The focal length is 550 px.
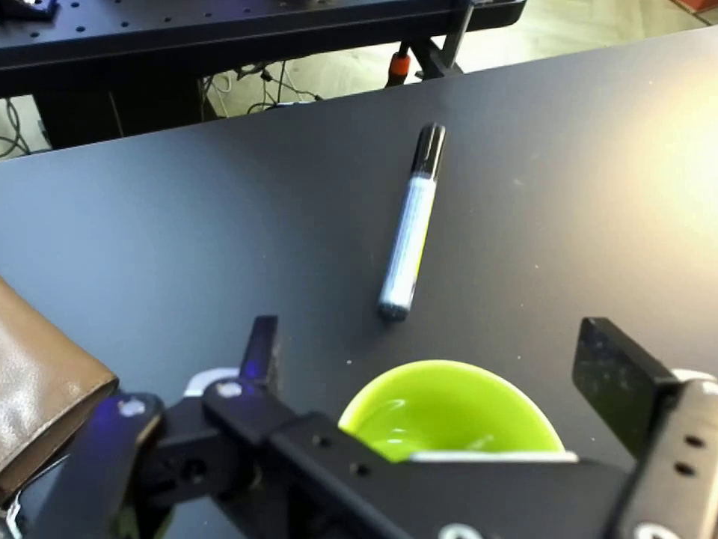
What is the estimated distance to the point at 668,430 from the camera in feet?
0.319

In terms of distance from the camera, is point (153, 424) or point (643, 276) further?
point (643, 276)

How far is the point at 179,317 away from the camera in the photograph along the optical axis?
1.013 feet

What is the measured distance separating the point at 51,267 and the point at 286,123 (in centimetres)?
19.0

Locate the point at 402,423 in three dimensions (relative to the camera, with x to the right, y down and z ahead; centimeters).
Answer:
(1.8, 6.5, 23.3)

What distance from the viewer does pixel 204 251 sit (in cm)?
33.5

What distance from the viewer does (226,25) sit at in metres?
0.409

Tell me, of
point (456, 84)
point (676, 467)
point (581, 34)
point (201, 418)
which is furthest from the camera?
point (581, 34)

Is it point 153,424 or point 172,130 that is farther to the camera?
point 172,130

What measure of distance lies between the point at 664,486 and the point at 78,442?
9.5cm

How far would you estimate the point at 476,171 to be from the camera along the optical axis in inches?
15.99

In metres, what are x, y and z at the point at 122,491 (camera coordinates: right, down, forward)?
(-0.037, 0.035, 0.083)

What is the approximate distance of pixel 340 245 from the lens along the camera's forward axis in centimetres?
35.3

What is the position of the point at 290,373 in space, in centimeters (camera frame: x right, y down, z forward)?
(-3.8, 5.8, 30.0)

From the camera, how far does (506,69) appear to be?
1.575ft

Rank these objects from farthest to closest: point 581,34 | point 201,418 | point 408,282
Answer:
point 581,34, point 408,282, point 201,418

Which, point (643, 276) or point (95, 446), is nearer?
point (95, 446)

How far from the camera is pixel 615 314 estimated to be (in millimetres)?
354

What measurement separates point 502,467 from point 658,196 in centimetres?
38.8

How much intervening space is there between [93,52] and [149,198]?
4.90 inches

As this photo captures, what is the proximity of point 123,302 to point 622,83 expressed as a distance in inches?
17.53

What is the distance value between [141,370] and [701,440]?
262 millimetres

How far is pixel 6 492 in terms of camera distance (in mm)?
239
